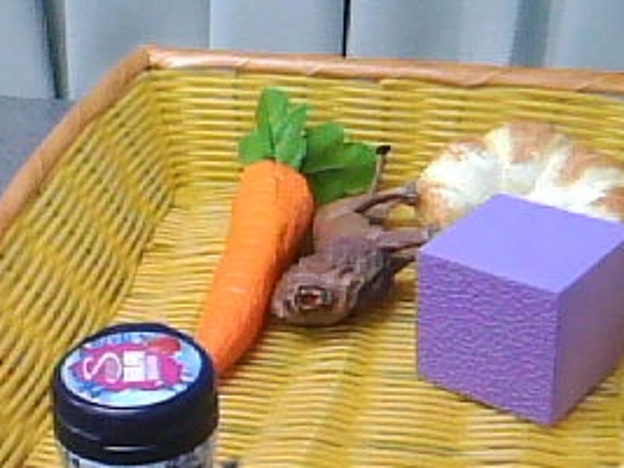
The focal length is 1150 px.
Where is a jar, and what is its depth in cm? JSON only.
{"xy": [134, 387], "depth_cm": 32.0}
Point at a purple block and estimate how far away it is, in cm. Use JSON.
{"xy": [524, 281], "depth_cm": 41.1}
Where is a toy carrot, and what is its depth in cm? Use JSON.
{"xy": [300, 169], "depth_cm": 56.5}
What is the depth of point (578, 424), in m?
0.44
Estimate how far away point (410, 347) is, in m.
0.48
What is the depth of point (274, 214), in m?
0.52
